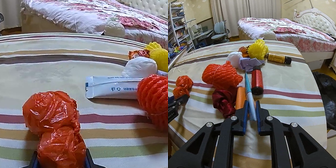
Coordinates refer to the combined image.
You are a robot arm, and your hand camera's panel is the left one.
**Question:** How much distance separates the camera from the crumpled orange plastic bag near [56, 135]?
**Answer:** 9.4 cm

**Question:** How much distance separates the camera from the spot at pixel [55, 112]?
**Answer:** 10.4 cm

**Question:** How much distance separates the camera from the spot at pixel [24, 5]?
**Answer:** 164.1 cm

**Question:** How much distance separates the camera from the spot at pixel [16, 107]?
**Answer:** 15.7 cm

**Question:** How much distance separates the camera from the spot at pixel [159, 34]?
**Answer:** 89.7 cm

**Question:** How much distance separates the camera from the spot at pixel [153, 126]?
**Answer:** 16.3 cm

